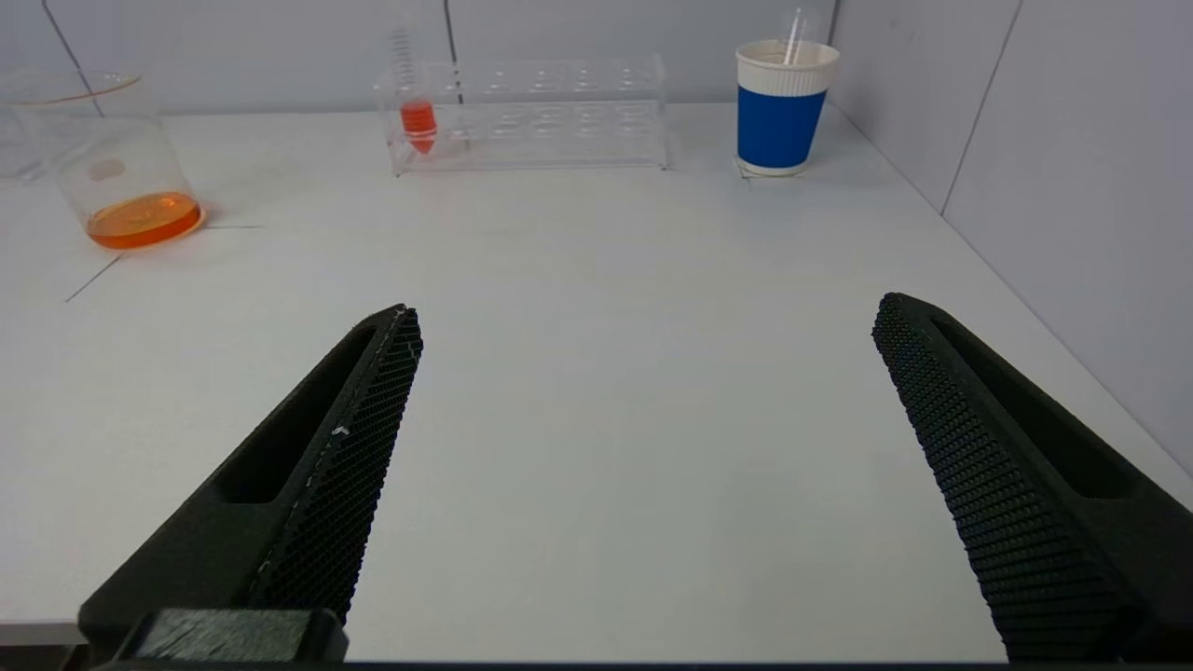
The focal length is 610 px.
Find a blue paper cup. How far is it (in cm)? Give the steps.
Pixel: (780, 89)
Edge pixels: (788, 64), (788, 174)
Size in the image = 174 - 64 = 110 px
Real size: about 8.8 cm
Distance = focal length * real size / size in the image = 610 * 8.8 / 110 = 48.8 cm
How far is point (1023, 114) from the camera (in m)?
0.359
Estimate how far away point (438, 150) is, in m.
0.529
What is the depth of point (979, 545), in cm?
9.0
